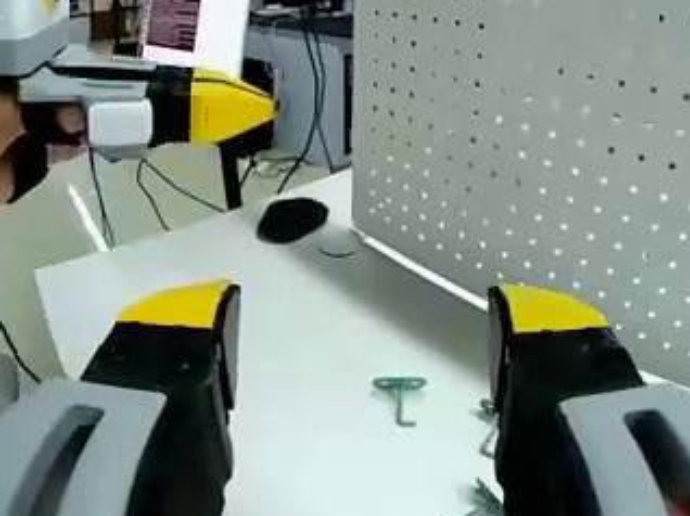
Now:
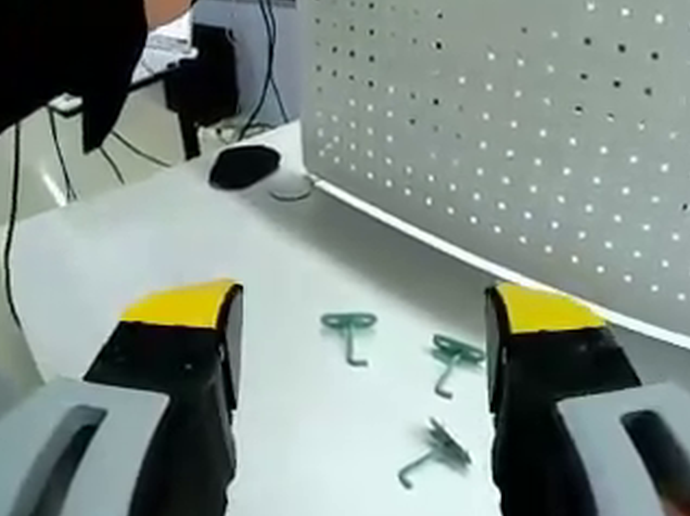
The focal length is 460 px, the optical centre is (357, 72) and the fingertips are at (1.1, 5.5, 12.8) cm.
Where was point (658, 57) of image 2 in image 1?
[681, 133]
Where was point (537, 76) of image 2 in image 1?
[566, 148]
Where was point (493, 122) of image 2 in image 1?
[524, 188]
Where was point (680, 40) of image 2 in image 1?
out of view
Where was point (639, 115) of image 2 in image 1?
[662, 187]
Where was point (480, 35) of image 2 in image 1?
[514, 106]
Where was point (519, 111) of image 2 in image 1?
[548, 179]
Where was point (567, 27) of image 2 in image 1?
[598, 101]
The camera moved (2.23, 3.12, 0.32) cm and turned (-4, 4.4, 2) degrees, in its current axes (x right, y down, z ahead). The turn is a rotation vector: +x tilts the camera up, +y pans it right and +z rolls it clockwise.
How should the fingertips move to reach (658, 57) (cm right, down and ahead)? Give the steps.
Match in image 1: (681, 133)
Lens distortion: too large to triangulate
Depth ≈ 26.1 cm
Right of the camera ≈ 20.2 cm
Down from the camera ≈ -1.0 cm
Offset = (right, down, depth) - fingertips = (20.2, -1.0, 26.1) - (1.1, 5.5, 12.8) = (19.1, -6.5, 13.3) cm
Between the fingers? no
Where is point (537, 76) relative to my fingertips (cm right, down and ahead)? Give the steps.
Match in image 1: (566, 148)
Lens distortion: too large to triangulate
Depth ≈ 33.0 cm
Right of the camera ≈ 13.6 cm
Down from the camera ≈ 0.4 cm
Offset = (right, down, depth) - fingertips = (13.6, 0.4, 33.0) - (1.1, 5.5, 12.8) = (12.5, -5.1, 20.2) cm
Between the fingers? no
